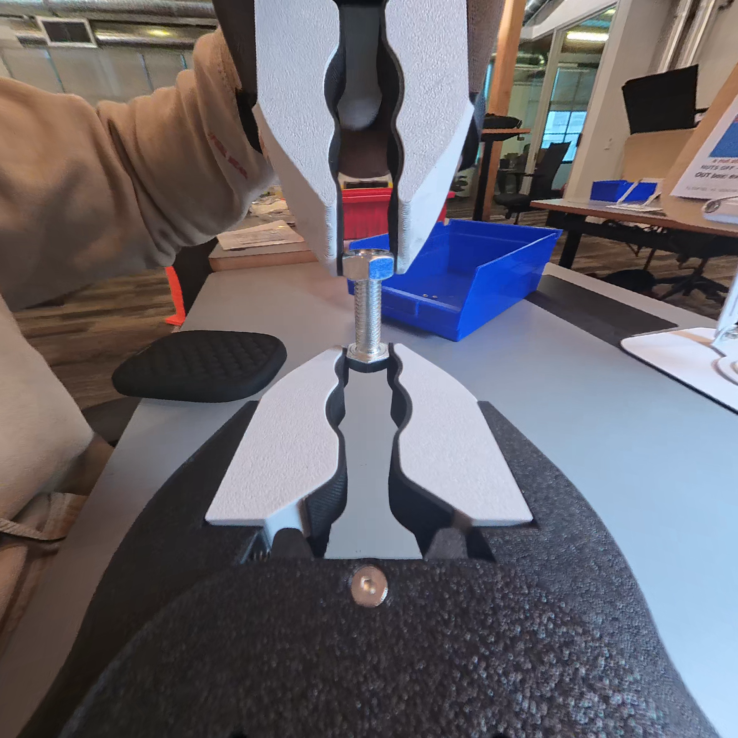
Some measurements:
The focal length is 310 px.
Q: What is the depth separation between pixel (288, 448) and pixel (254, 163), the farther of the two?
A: 0.14 m
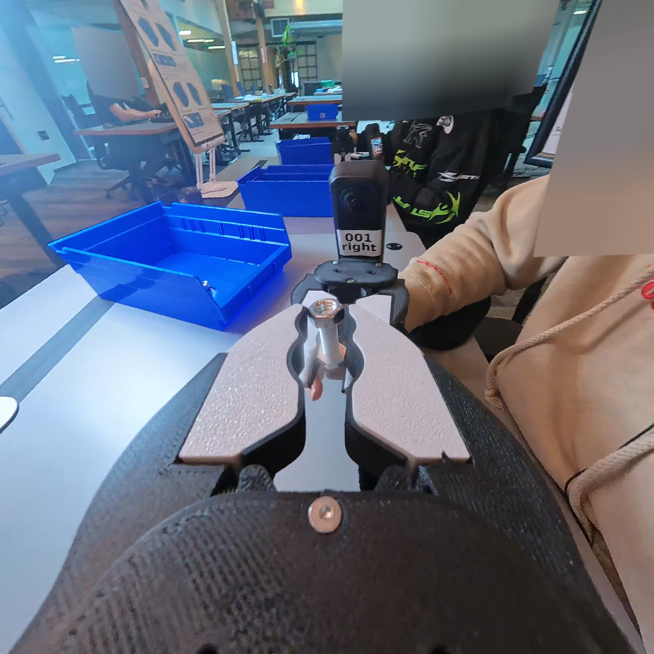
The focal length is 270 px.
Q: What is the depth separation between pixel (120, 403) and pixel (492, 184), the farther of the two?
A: 2.86 m
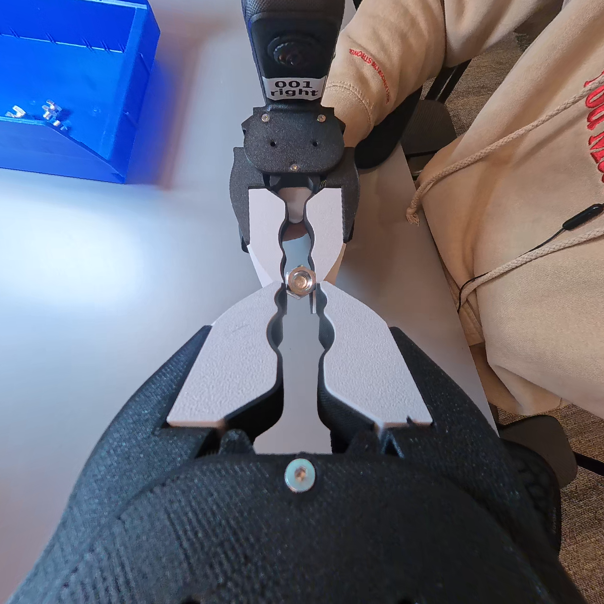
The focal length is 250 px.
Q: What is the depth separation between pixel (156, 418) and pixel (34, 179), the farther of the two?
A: 0.24 m
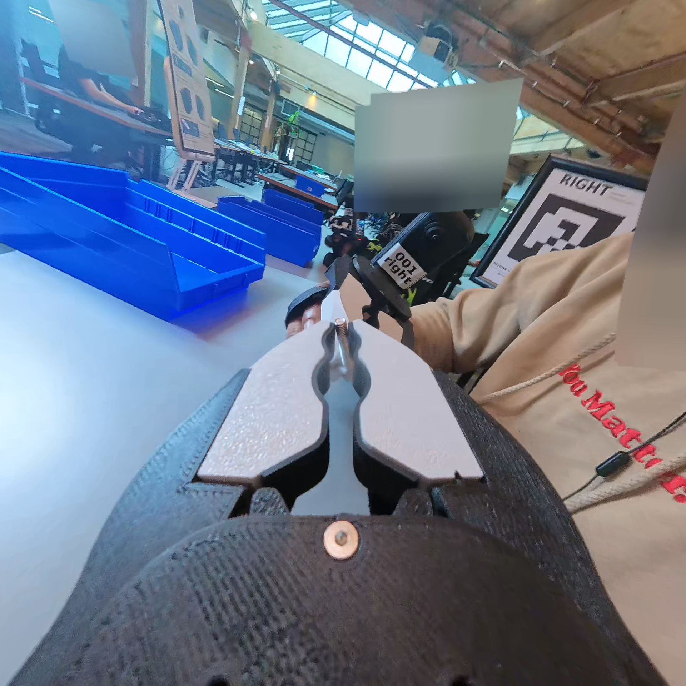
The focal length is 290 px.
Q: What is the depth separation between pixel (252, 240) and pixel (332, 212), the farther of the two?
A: 2.20 m
